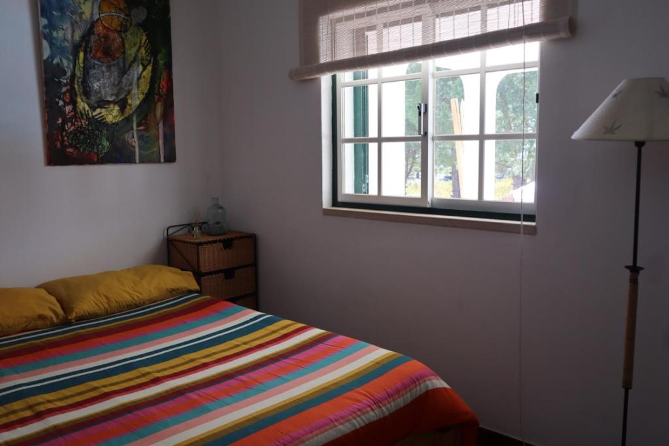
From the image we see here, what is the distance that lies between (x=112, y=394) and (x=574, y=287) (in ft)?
5.83

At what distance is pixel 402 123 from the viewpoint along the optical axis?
291cm

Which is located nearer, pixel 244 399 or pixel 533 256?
pixel 244 399

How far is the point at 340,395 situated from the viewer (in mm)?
1858

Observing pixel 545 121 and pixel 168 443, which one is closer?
pixel 168 443

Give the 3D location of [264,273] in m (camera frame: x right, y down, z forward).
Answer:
(-0.44, 0.32, 3.62)

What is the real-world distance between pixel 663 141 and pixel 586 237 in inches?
18.1

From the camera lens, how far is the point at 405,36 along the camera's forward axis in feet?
8.87

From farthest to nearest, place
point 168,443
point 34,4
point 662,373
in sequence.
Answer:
point 34,4, point 662,373, point 168,443

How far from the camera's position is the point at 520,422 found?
252 cm

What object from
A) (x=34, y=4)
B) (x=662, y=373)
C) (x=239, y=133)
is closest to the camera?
(x=662, y=373)

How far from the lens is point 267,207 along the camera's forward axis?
11.6 feet

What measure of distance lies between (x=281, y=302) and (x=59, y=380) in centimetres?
164

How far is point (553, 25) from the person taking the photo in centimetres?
219

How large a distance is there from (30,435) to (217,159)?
7.80 ft

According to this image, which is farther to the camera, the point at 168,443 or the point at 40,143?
the point at 40,143

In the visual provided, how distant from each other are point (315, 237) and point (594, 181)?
1558 mm

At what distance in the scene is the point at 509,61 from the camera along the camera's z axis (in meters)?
2.49

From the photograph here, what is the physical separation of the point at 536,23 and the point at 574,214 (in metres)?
0.76

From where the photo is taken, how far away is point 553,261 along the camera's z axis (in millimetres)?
2350

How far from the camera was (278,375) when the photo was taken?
79.4 inches

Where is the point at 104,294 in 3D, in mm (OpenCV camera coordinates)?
(-1127, 350, 2803)

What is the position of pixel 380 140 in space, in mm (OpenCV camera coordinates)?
(241, -432, 2996)
